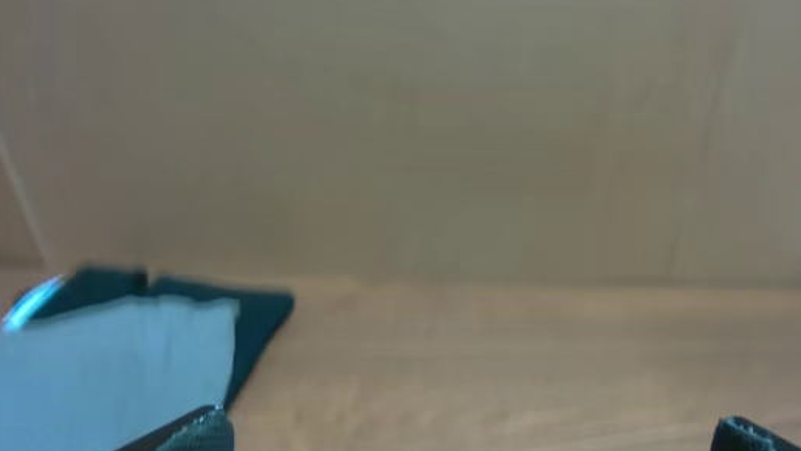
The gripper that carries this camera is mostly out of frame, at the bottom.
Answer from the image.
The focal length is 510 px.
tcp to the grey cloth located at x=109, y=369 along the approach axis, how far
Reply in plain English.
Around 23.9 centimetres to go.
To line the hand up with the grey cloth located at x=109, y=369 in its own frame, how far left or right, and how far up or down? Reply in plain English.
To center the grey cloth located at x=109, y=369 on the tool axis, the gripper moves 28.5 centimetres to the left and 17.7 centimetres down.
